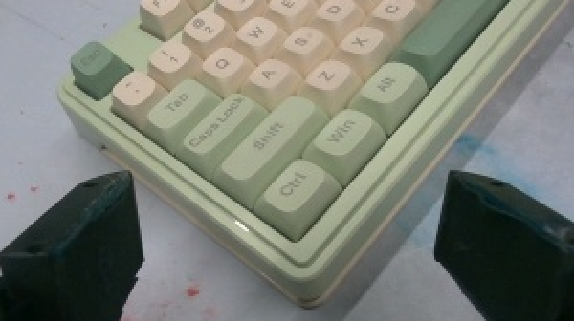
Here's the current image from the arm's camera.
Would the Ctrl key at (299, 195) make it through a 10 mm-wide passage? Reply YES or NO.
NO.
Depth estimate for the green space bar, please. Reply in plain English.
Approximately 139 mm.
